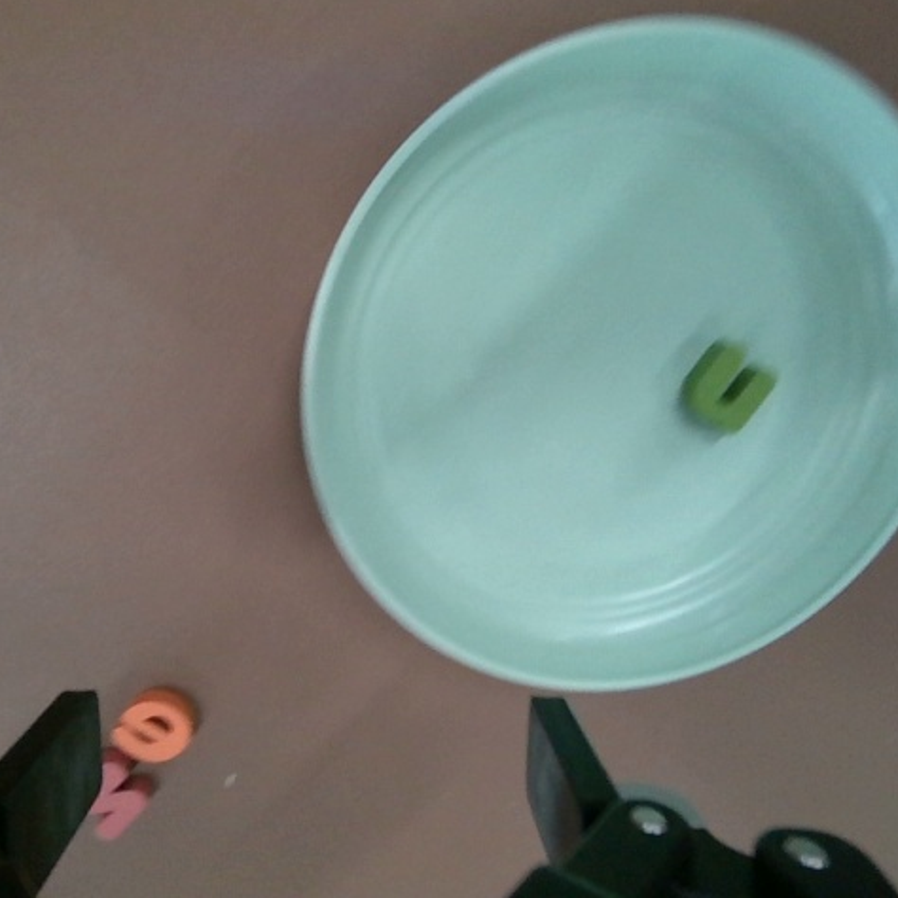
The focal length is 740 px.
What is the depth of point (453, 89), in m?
0.212
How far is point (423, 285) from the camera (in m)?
0.221
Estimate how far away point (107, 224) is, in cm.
21.7
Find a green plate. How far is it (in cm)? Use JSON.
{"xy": [518, 559], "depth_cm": 25.0}
